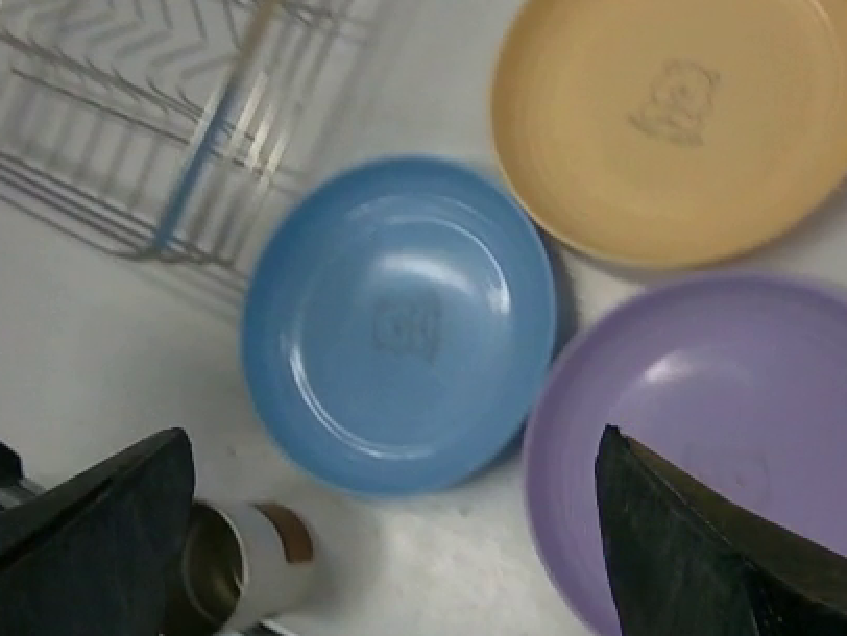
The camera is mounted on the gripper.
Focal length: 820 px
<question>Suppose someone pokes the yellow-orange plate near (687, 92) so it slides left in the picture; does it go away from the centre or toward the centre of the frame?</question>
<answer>toward the centre</answer>
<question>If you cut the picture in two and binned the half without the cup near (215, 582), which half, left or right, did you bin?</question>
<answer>right</answer>
